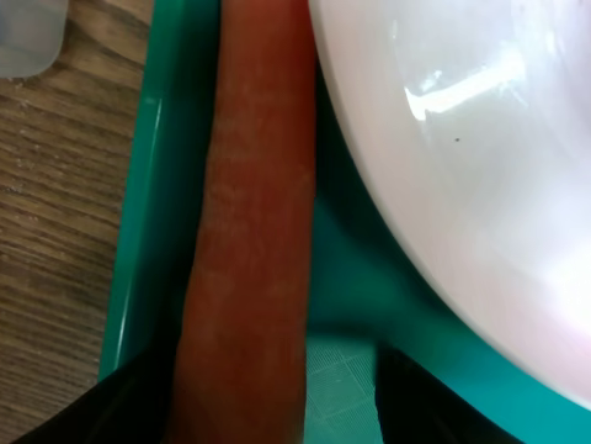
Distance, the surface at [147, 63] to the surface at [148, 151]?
2cm

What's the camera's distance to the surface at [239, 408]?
7cm

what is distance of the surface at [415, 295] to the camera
10cm

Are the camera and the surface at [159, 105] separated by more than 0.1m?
No

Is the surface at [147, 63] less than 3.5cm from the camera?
No

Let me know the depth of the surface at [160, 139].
9cm

